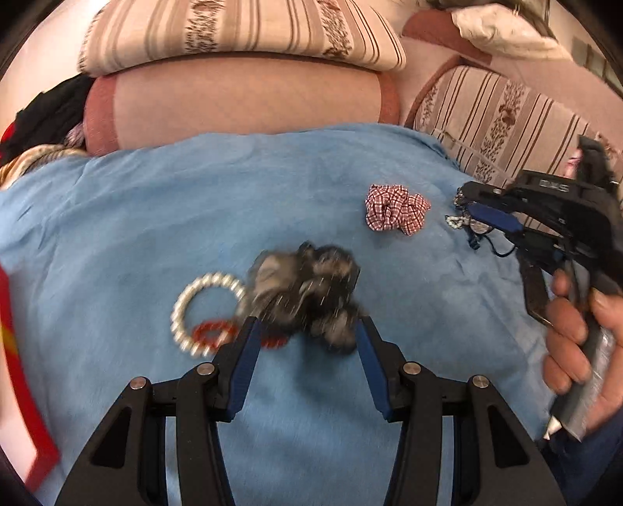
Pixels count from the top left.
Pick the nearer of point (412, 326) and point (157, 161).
Point (412, 326)
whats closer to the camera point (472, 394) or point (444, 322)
Point (472, 394)
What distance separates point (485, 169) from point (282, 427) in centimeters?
64.8 centimeters
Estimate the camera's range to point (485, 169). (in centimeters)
44.5 centimeters
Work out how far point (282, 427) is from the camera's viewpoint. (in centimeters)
13.2 centimeters
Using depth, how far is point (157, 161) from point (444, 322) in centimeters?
45.0 centimeters
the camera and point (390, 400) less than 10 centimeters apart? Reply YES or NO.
YES
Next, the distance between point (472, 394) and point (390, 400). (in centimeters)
2.9 centimeters
